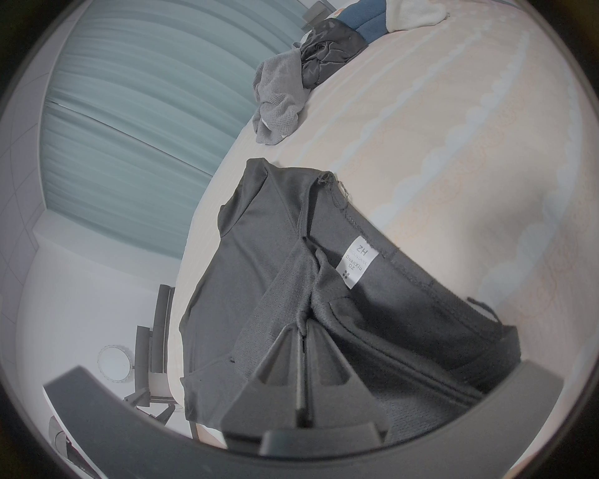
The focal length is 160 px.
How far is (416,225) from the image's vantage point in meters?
0.08

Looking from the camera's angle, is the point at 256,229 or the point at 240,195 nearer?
the point at 256,229

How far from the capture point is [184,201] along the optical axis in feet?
5.12

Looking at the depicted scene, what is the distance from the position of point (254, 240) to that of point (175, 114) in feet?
5.35

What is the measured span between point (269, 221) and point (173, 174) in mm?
1792

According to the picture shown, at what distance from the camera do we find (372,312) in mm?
87

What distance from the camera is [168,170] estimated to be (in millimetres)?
1272

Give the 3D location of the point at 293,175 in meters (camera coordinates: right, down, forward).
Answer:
(-0.007, -0.076, 0.184)

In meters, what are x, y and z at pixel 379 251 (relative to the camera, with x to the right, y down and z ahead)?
(0.051, 0.007, 0.095)

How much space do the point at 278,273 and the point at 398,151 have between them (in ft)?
0.47

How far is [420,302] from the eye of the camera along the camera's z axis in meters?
0.07

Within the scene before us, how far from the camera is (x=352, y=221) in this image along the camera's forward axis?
0.12 meters

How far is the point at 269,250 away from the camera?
0.18 metres

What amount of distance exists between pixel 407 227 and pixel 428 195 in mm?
25

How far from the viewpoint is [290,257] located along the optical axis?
0.444ft

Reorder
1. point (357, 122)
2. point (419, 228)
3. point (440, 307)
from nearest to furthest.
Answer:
point (440, 307) → point (419, 228) → point (357, 122)

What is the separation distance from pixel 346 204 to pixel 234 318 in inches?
7.76

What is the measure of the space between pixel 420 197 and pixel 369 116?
115mm

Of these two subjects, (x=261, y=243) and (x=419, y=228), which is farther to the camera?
(x=261, y=243)

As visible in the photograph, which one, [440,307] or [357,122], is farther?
[357,122]

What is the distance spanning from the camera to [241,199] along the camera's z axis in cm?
29.2

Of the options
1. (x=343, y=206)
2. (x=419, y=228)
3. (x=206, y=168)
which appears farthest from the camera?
(x=206, y=168)

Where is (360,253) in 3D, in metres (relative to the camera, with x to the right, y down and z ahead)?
(0.041, 0.009, 0.103)
